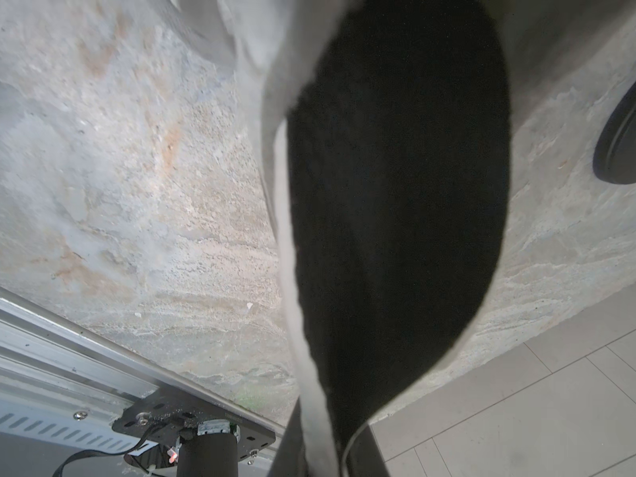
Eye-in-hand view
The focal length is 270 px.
Q: Work out whether the surface at (150, 431) or the surface at (481, 346) is the more distant one.
A: The surface at (481, 346)
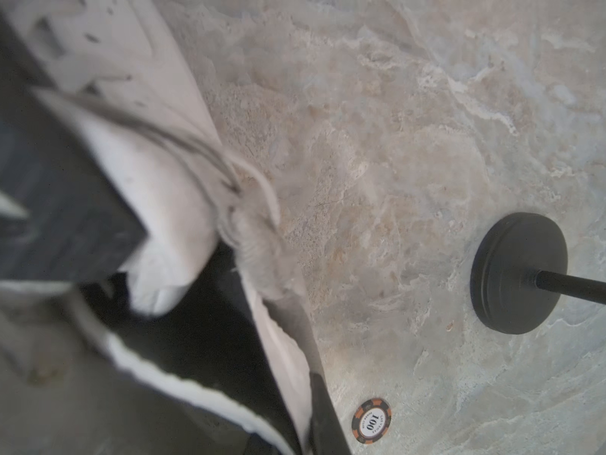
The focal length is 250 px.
Q: Work out whether the surface at (347, 216) or the surface at (526, 427) is the more distant one.
A: The surface at (526, 427)
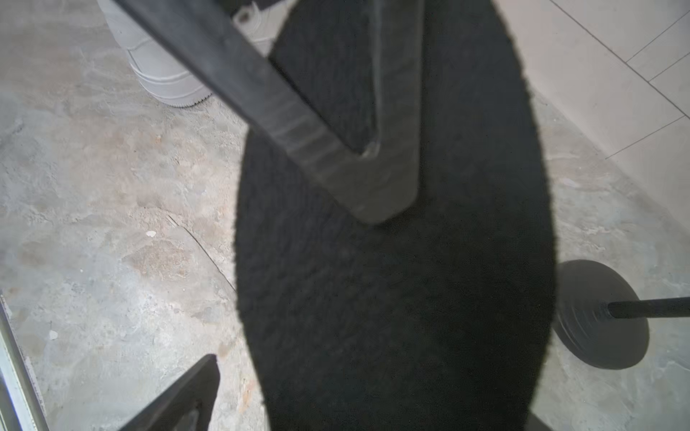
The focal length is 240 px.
Q: Work out whether the surface at (110, 239) or the surface at (91, 121) is the more distant one.
A: The surface at (91, 121)
